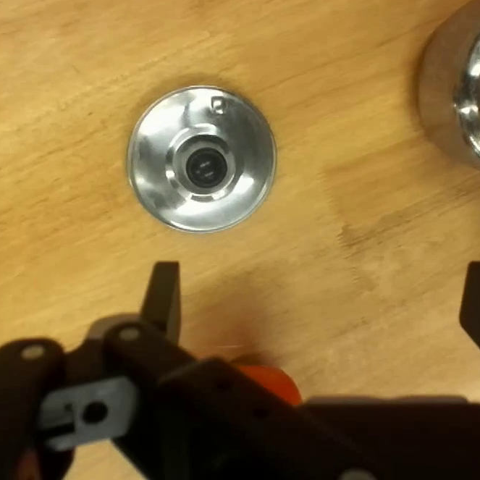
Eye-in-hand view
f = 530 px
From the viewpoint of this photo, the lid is 330 mm away.
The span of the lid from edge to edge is 96 mm.
